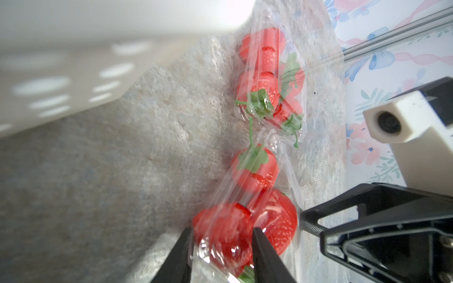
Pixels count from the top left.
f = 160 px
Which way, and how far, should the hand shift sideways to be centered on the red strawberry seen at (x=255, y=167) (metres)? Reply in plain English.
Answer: Seen from the wrist camera, the red strawberry seen at (x=255, y=167) is offset from the fingertips by 0.025 metres right.
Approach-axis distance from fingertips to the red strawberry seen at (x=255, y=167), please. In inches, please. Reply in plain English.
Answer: Along where the gripper points, the separation between its tips and the red strawberry seen at (x=255, y=167) is 1.6 inches.
